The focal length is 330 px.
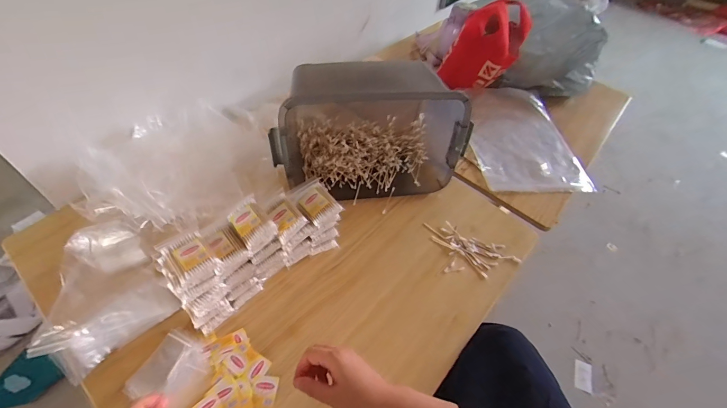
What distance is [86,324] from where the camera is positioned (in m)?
0.541

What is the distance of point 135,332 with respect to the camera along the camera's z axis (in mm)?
548

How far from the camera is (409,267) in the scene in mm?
674

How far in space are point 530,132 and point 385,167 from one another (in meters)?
0.515

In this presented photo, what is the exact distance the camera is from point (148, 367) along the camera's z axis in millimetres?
527

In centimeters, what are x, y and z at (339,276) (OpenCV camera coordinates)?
(-4.6, 14.2, 64.8)

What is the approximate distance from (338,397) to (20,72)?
75.9cm

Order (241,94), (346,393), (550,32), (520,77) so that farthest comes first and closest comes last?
(520,77) → (550,32) → (241,94) → (346,393)

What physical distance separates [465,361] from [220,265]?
0.445m

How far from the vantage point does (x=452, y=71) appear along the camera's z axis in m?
1.082

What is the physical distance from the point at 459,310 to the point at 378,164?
38.8cm

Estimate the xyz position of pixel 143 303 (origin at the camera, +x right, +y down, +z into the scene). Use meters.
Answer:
(-0.372, 0.167, 0.562)

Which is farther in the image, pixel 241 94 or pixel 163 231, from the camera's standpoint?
pixel 241 94

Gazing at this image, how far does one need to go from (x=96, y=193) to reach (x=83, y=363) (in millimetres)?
288

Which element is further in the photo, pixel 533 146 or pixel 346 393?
pixel 533 146

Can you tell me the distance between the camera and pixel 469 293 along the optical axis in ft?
2.110

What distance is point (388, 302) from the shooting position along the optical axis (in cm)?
63.4

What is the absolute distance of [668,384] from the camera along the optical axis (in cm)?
120.3

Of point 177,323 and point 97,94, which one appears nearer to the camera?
point 177,323

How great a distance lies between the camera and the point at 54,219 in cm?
69.8

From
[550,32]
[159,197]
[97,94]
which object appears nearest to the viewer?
[159,197]

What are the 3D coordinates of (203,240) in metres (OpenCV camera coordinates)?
(-0.255, 0.059, 0.531)

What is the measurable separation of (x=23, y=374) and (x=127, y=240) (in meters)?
0.805
